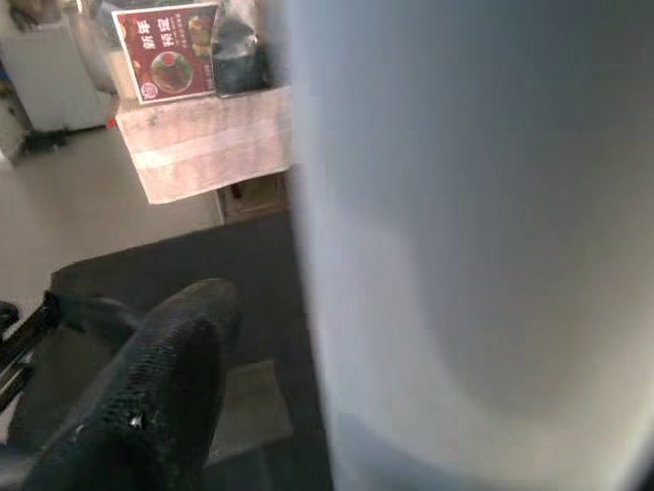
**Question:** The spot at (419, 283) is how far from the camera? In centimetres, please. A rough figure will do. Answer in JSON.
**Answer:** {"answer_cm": 5}

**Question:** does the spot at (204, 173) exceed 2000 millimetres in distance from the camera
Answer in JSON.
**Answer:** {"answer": false}

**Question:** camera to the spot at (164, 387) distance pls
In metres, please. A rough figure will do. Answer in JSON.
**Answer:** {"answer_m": 0.06}

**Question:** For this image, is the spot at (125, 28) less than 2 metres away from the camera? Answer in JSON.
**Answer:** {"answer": true}

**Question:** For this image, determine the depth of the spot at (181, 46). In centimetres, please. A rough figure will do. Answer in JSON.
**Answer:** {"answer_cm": 69}

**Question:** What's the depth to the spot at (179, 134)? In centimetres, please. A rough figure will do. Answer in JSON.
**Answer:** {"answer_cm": 74}

